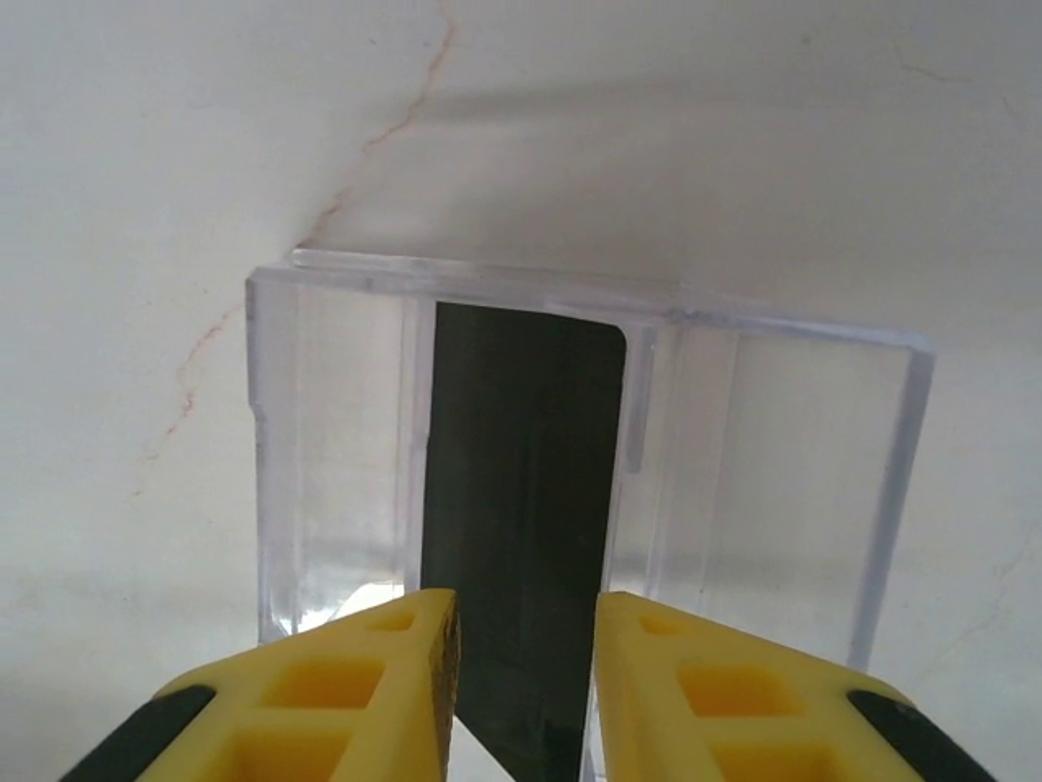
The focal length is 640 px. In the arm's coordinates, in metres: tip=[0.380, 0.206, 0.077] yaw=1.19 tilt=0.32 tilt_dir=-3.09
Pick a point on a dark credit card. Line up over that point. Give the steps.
Dark credit card: pixel (521, 473)
Going straight down, the gripper lands at: (540, 567)
Offset right in the image ≈ -0.004 m
Offset up in the image ≈ 0.016 m
Image right, in the arm's axes = (cos(yaw), sin(yaw)) = (cos(1.19), sin(1.19)) = (0.372, 0.928)
Image up, in the arm's axes = (-sin(yaw), cos(yaw)) = (-0.928, 0.372)
Move = offset right · image right + offset up · image up = -0.004 · (0.372, 0.928) + 0.016 · (-0.928, 0.372) = (-0.016, 0.002) m
New position = tip + move = (0.380, 0.206) + (-0.016, 0.002) = (0.364, 0.208) m
Distance to move = √((-0.016)² + 0.002²) = 0.016 m
Lined up already (within 0.02 m)? 0.016 < 0.02, so yes
